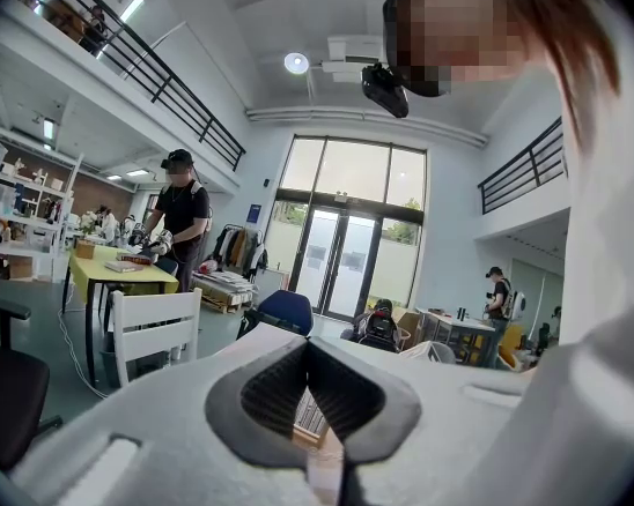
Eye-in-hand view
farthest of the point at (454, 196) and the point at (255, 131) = the point at (255, 131)
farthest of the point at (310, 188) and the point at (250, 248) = the point at (310, 188)
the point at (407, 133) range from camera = 3.57m
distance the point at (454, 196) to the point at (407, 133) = 1.90m
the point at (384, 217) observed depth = 3.72m
